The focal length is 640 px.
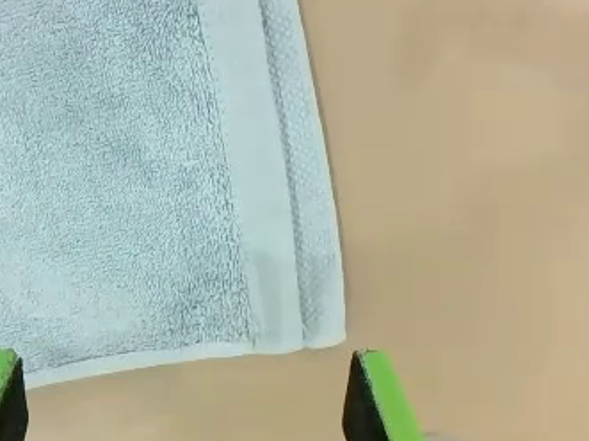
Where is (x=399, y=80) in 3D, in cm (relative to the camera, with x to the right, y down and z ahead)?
(3.5, -4.5, 20.9)

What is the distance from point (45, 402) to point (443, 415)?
0.538 ft

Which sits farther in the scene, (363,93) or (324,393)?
(324,393)

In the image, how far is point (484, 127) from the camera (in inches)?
8.53

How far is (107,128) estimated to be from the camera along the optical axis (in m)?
0.20

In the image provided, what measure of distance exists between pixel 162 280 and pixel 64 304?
0.127 ft

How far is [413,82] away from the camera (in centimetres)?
20.9

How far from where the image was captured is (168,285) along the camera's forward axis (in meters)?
0.23

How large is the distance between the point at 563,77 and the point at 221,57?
0.12 meters

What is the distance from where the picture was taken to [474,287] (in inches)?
9.37

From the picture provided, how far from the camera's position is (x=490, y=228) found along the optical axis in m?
0.23

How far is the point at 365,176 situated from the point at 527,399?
126 millimetres

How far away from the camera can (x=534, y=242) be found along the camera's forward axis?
0.767ft

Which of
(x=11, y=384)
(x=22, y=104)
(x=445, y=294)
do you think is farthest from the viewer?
(x=445, y=294)

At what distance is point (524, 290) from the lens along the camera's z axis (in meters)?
0.24

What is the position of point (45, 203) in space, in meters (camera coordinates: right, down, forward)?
(-0.086, -0.005, 0.212)

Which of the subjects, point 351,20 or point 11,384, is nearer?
point 11,384

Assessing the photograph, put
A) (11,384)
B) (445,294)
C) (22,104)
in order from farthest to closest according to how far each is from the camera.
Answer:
(445,294) > (22,104) > (11,384)

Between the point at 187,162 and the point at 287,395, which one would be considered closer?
the point at 187,162

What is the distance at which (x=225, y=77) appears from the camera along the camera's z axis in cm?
20.2

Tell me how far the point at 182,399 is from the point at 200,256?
63 millimetres

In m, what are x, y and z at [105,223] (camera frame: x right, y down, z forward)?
(-0.065, 0.001, 0.216)

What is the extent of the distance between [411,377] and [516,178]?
87 mm
